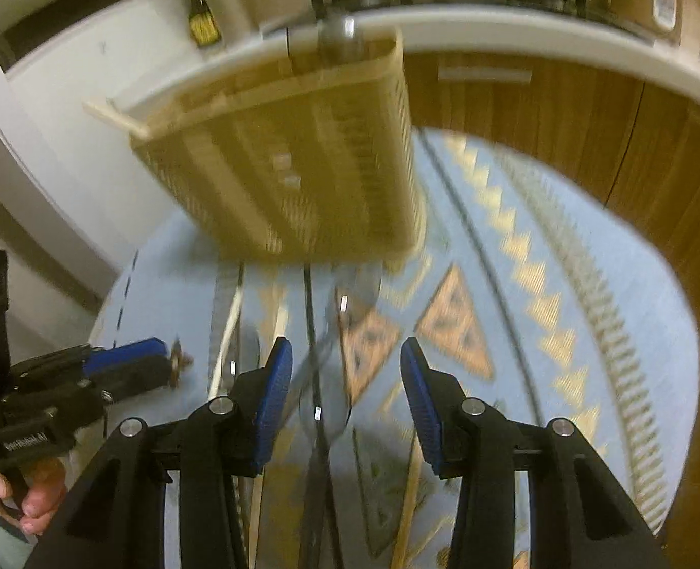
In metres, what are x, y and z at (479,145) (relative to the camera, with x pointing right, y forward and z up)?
(0.131, 0.273, 0.139)

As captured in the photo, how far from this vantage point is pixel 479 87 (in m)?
0.365

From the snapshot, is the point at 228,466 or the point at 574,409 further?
the point at 574,409

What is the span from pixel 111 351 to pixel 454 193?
286mm

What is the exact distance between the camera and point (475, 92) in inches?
14.81

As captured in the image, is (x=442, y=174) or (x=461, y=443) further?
(x=442, y=174)

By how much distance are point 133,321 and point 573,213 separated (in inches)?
17.19

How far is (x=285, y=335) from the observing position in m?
0.222

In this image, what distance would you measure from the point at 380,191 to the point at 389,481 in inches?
6.72

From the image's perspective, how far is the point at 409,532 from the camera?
0.136 meters

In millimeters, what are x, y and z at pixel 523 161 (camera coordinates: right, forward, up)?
(168, 250, 117)

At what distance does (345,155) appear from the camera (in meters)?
0.152

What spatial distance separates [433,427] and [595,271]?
0.199 metres

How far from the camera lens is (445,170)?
26.7 centimetres

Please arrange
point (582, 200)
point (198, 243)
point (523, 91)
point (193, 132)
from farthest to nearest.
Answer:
point (523, 91) > point (198, 243) > point (582, 200) > point (193, 132)

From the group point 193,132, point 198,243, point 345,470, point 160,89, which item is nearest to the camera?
point 193,132

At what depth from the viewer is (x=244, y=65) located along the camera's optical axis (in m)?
0.172

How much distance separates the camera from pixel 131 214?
1.777 feet

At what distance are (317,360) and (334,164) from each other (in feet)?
0.412

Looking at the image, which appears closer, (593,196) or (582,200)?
(582,200)

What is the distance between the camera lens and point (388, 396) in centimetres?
18.4

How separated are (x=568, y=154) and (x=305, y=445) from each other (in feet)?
1.916

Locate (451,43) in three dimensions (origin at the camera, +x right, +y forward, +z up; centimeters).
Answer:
(13.8, 31.1, 32.2)
